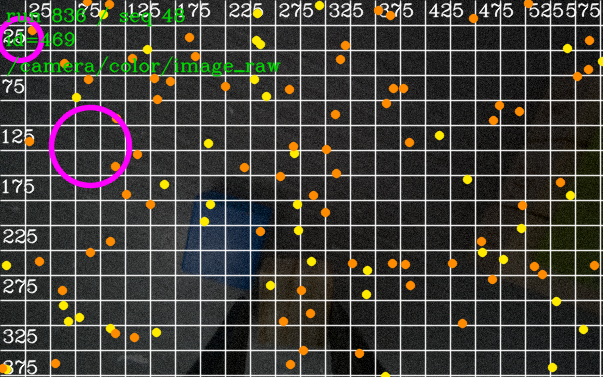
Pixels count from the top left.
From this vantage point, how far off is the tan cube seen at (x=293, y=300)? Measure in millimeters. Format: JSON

{"estimate_mm": 82}

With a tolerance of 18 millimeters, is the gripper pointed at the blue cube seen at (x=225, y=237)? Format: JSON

{"estimate": false}

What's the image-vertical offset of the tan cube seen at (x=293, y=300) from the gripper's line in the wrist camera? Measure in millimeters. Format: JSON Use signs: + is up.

{"up_mm": 14}

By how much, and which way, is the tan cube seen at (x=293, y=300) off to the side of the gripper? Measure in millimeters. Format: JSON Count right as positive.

{"right_mm": 2}

